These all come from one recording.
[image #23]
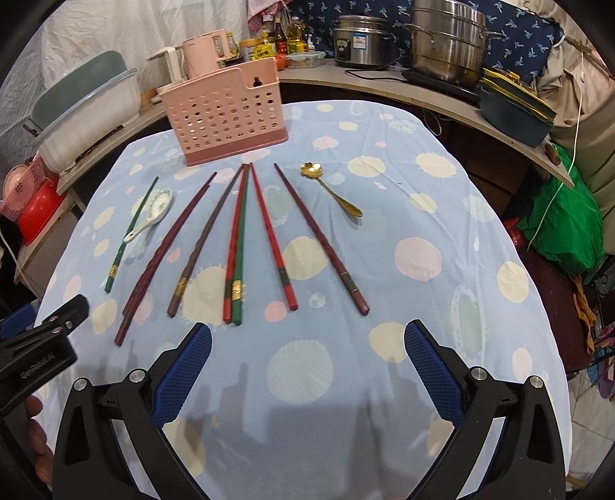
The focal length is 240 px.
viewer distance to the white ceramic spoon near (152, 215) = 275mm
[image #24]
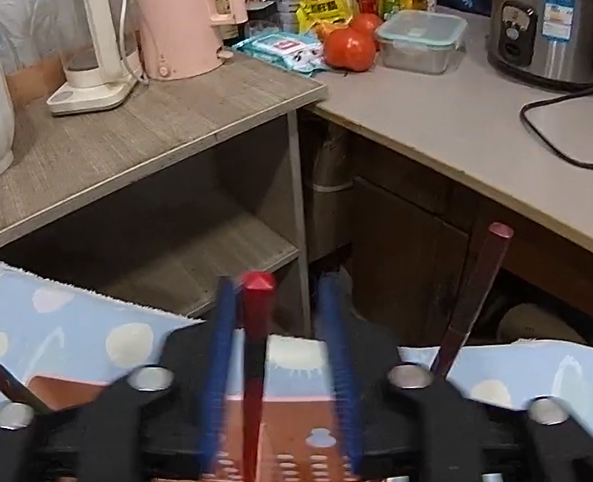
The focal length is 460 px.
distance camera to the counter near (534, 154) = 536mm
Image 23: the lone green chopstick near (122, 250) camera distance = 248mm
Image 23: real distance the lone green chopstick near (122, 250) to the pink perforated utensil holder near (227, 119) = 247mm
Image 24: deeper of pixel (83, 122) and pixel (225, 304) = pixel (83, 122)
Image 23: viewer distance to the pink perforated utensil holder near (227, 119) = 308mm
